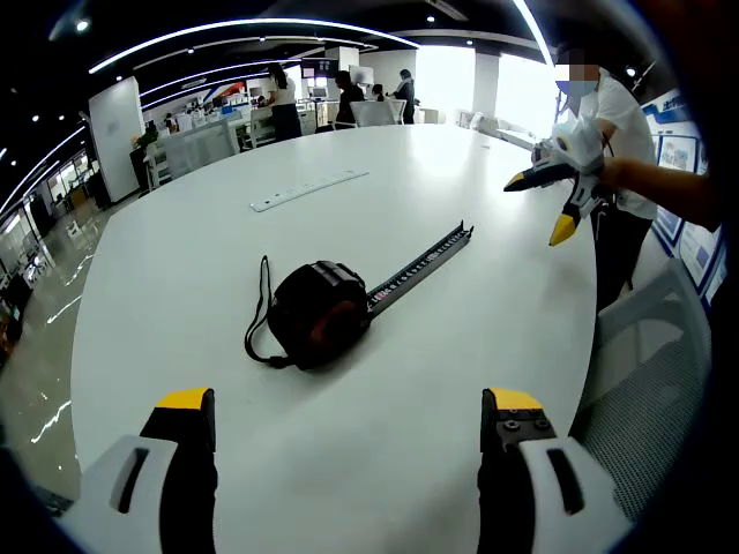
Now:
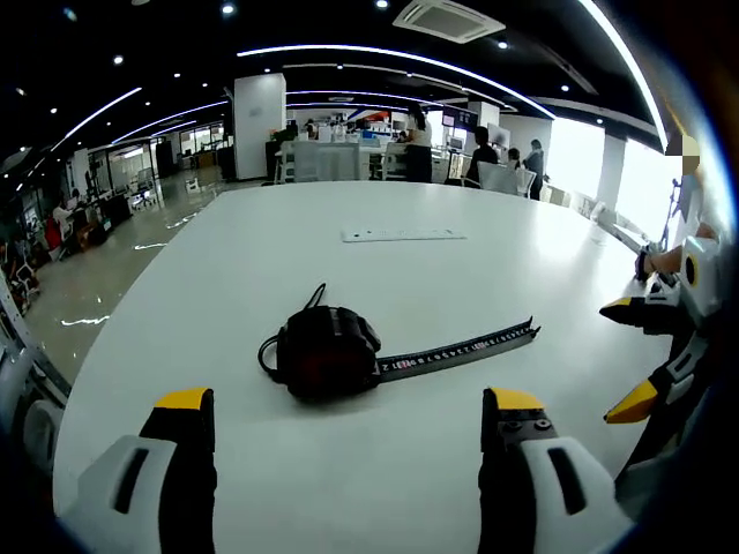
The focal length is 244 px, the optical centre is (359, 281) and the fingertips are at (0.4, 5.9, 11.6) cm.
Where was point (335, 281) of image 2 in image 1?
[272, 249]
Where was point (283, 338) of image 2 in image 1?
[279, 313]
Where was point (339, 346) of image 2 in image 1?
[339, 295]
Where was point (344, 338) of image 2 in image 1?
[341, 286]
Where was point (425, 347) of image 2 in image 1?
[390, 274]
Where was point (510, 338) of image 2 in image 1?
[453, 243]
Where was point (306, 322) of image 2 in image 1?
[298, 286]
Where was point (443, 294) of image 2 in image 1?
[375, 226]
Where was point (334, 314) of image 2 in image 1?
[318, 268]
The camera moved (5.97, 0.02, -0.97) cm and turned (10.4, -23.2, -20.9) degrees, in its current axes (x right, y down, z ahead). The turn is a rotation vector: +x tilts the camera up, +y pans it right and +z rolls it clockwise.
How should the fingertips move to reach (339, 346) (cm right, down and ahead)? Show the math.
In image 1: (339, 295)
Lens distortion: small
Corrected for the turn = (339, 295) rotated by (-10.4, 23.2, 20.9) degrees = (427, 352)
Parallax in x = 427 - 339 = 88 px
Pixels from centre = 427 - 359 = 68 px
Depth = (focal length × move right - pixels from centre × move ahead) / parallax = (244 × 5.97 - 68 × (-0.97)) / 88 = (1456.68 - (-65.96)) / 88 = 1522.64 / 88 = 17.3 cm
Right of the camera ≈ -1.4 cm
Down from the camera ≈ 4.8 cm
Offset = (right, down, depth) - fingertips = (-1.4, 4.8, 17.3) - (0.4, 5.9, 11.6) = (-1.8, -1.1, 5.7) cm
If I closed now, would that point be between the fingertips? no
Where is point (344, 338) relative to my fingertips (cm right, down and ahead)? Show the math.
In image 1: (341, 286)
Lens distortion: small
Corrected for the turn = (341, 286) rotated by (-10.4, 23.2, 20.9) degrees = (432, 344)
Parallax in x = 432 - 344 = 88 px
Pixels from centre = 432 - 359 = 73 px
Depth = (focal length × move right - pixels from centre × move ahead) / parallax = (244 × 5.97 - 73 × (-0.97)) / 88 = (1456.68 - (-70.81)) / 88 = 1527.49 / 88 = 17.4 cm
Right of the camera = (x - centre x) × depth / focal length = (344 - 359) × 17.4 / 244 = -1.1 cm
Down from the camera = (y - centre y) × depth / focal length = (338 - 281) × 17.4 / 244 = 4.1 cm
Offset = (right, down, depth) - fingertips = (-1.1, 4.1, 17.4) - (0.4, 5.9, 11.6) = (-1.5, -1.8, 5.8) cm
If I closed now, would that point be between the fingertips? no
